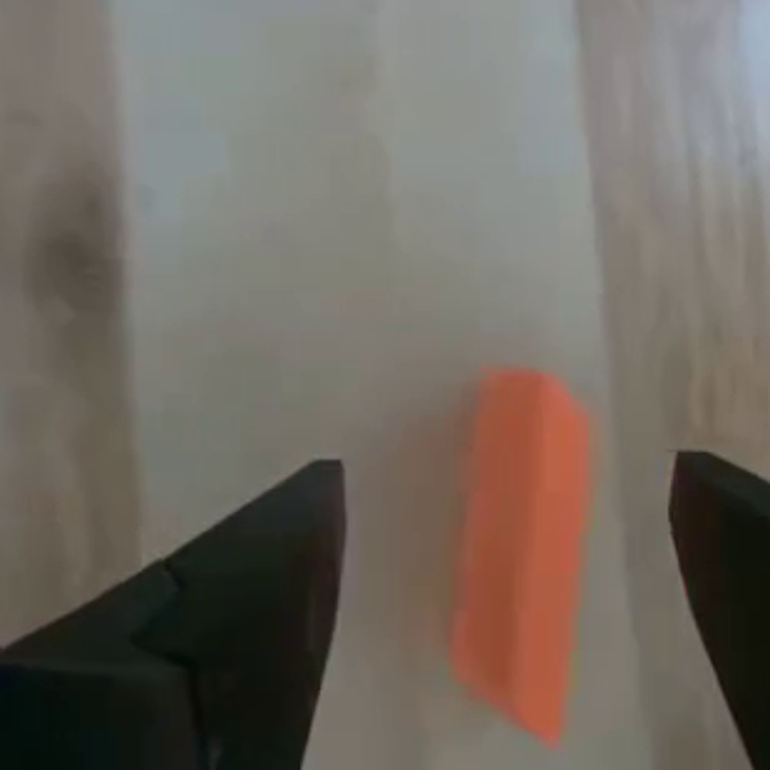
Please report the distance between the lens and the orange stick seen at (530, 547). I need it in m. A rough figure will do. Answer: 0.14
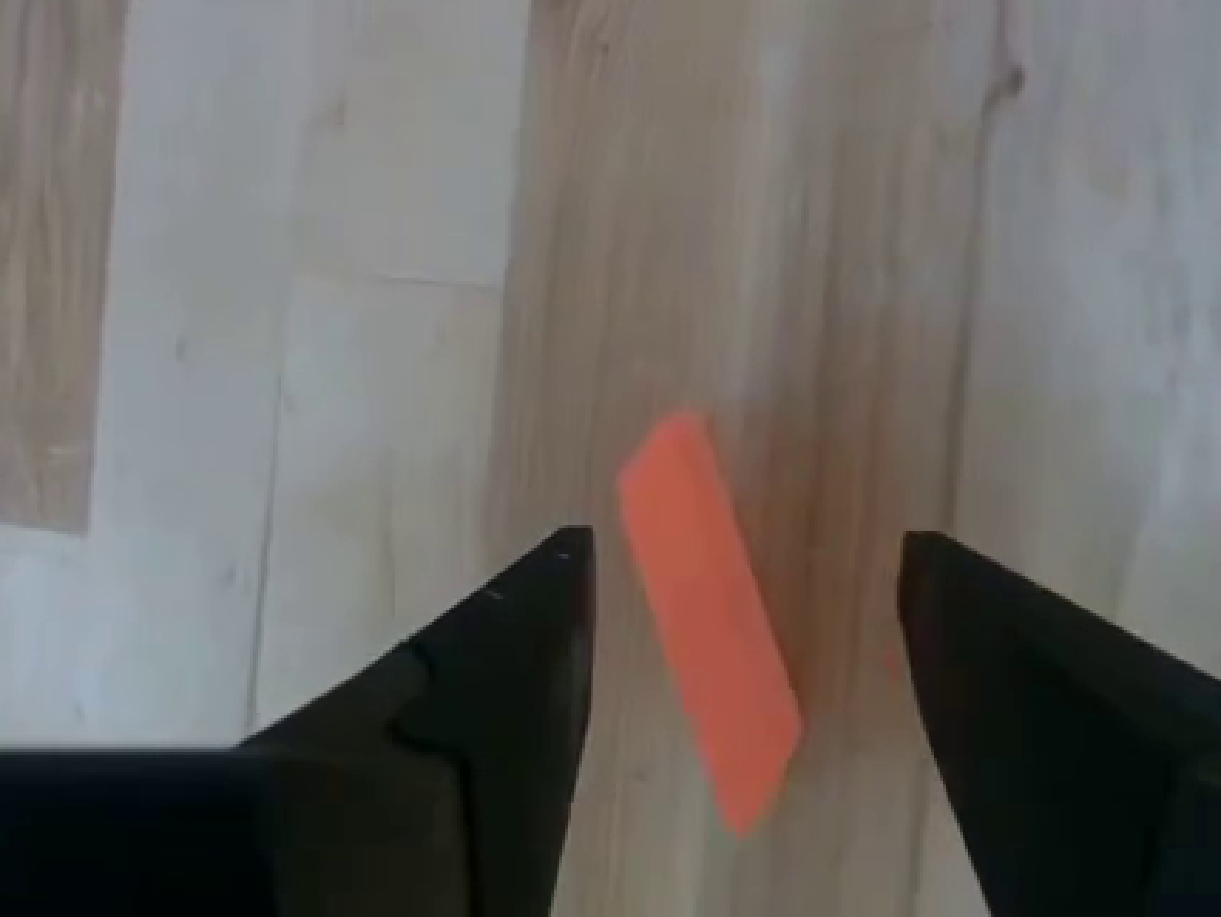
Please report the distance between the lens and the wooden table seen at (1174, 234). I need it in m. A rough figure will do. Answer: 0.13
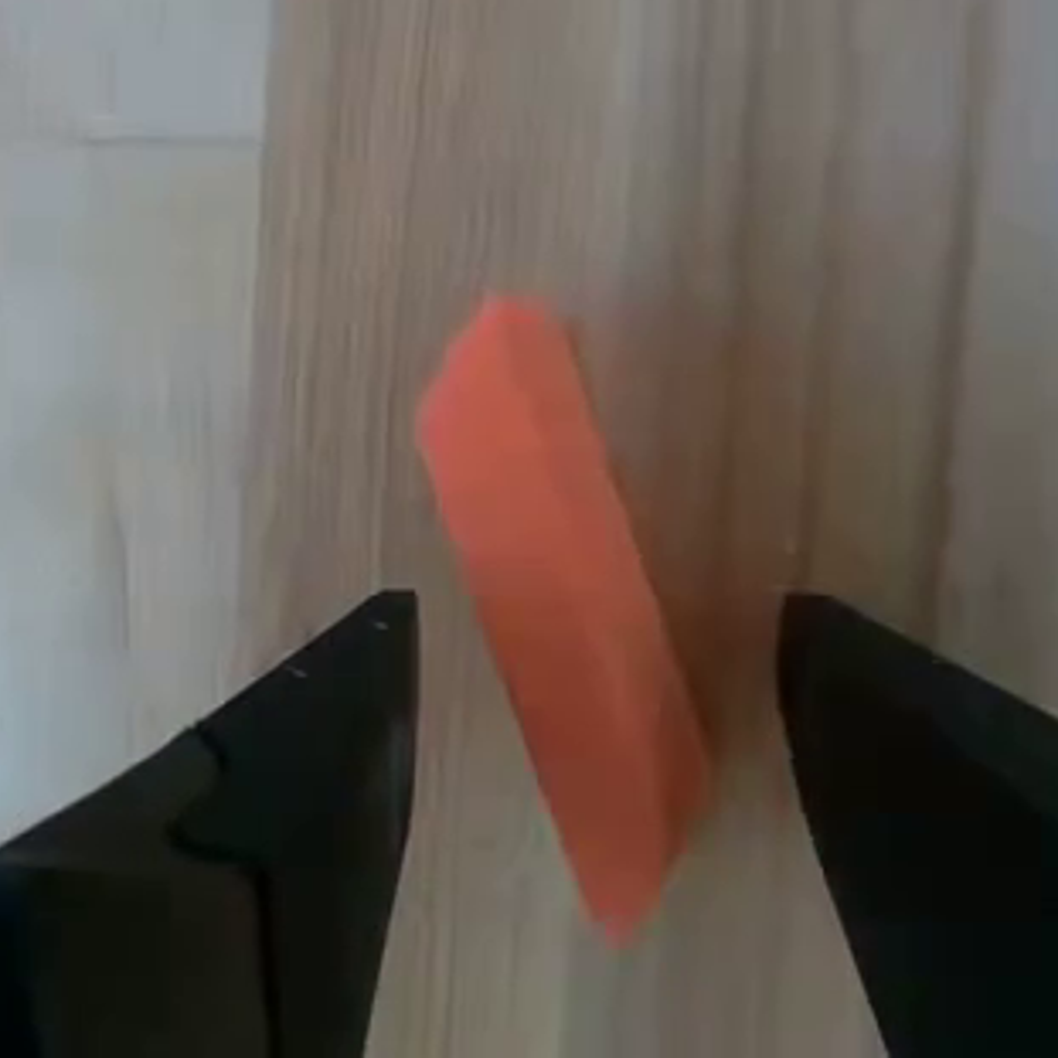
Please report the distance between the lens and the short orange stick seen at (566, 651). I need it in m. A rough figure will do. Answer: 0.10
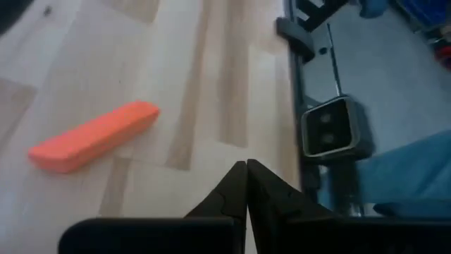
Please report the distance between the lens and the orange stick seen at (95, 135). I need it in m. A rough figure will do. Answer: 0.11
